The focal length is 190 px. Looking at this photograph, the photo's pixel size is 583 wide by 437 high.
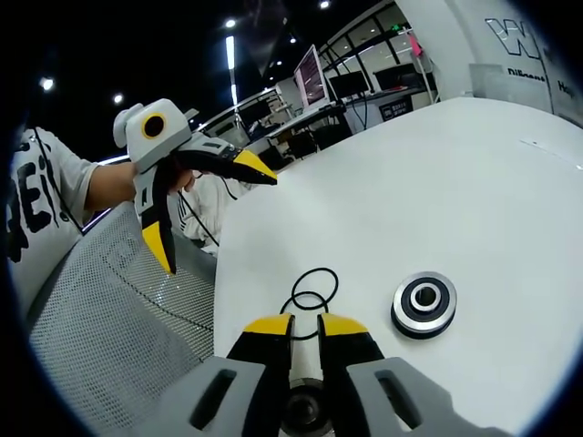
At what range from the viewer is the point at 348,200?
0.25m

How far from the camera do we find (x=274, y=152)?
11.461 ft

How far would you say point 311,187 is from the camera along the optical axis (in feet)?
1.12

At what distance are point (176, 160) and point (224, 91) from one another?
4708mm

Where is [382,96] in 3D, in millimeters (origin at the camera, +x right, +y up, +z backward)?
(830, 1299, -1534)

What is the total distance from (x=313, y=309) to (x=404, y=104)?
2.27m

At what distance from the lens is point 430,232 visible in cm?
14.6

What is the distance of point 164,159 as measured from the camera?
17.3cm

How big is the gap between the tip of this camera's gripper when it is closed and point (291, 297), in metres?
0.04

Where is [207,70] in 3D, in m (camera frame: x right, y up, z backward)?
(-1.721, 2.813, -2.372)

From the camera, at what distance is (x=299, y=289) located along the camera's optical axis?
6.59 inches

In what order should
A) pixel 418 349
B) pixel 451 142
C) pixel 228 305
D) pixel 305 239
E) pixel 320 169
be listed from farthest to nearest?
pixel 320 169
pixel 451 142
pixel 305 239
pixel 228 305
pixel 418 349

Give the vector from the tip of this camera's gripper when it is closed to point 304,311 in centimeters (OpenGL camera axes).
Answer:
(-0.1, -1.0, -2.0)

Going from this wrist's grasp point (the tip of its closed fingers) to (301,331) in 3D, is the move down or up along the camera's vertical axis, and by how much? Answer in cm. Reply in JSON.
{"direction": "down", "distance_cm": 2.1}

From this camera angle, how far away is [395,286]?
0.13 m

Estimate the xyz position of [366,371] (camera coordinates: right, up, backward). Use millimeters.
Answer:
(23, -52, -50)

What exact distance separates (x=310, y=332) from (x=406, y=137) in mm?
419

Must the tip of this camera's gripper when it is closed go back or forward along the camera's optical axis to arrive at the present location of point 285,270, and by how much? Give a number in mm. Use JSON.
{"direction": "forward", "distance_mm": 71}

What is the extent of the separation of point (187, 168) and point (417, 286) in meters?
0.26

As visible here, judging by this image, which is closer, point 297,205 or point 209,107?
point 297,205

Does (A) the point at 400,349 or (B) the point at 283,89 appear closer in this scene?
(A) the point at 400,349

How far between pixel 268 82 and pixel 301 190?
483.7 cm

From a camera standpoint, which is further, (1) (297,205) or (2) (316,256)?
(1) (297,205)

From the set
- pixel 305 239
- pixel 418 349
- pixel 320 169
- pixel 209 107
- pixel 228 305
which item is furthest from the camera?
pixel 209 107

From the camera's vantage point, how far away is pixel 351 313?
0.13 metres

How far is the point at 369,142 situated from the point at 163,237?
451 mm

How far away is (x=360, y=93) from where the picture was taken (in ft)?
6.70
